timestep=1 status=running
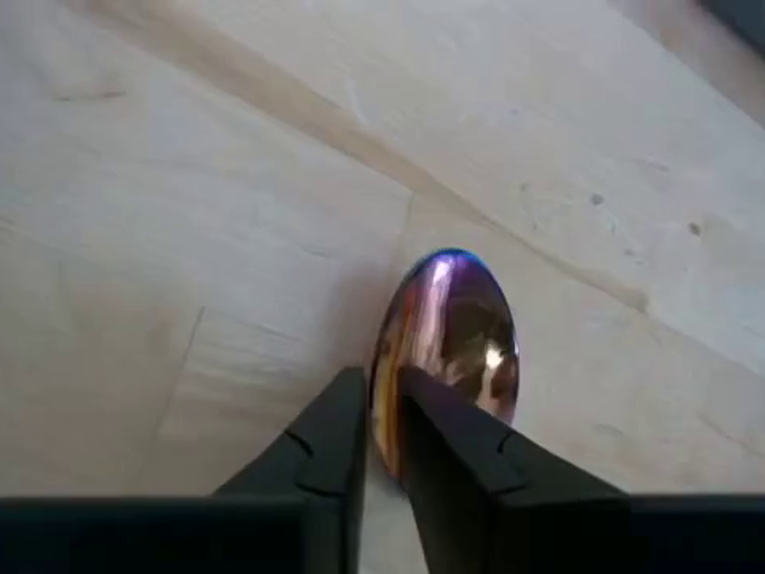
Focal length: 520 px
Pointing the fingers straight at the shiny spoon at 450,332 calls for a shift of 1.7cm right and 0.7cm up.
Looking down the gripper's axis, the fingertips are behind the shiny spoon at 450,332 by 1.0cm.
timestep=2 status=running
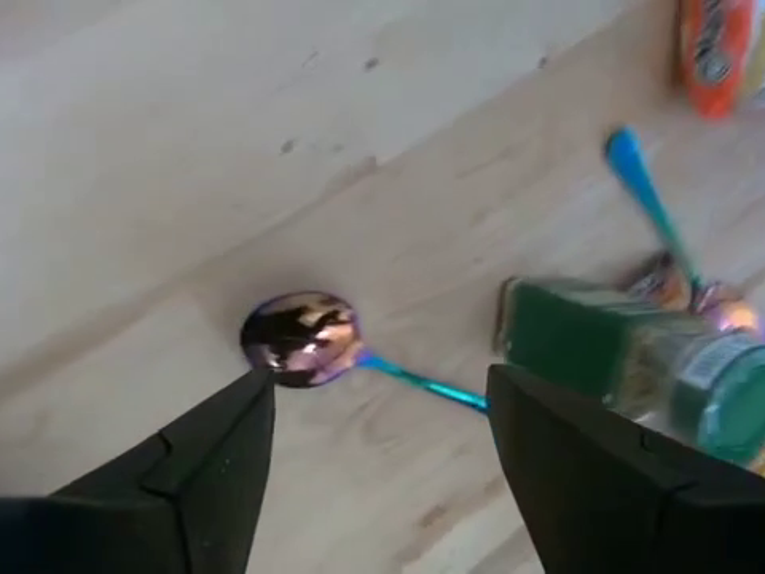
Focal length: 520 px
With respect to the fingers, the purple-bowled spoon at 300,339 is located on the left.
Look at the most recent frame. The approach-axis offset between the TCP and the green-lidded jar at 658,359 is 6.4cm.
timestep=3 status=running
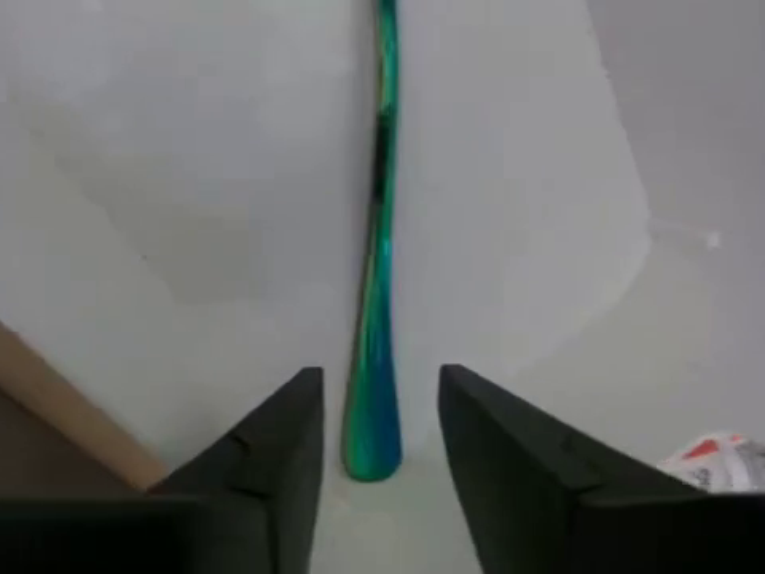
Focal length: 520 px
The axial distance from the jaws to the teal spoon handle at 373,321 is 3.5cm.
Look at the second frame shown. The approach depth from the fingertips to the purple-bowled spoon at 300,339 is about 8.5cm.
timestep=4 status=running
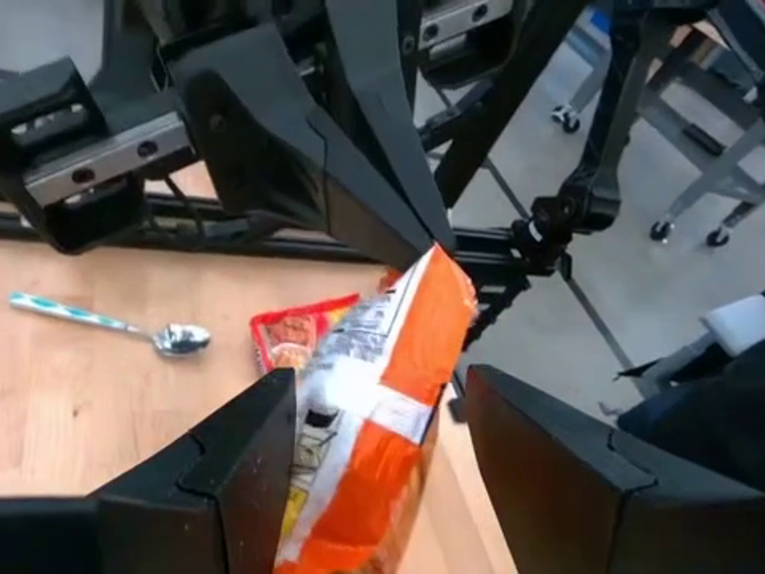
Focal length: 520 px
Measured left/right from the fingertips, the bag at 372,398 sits 0.1cm left.
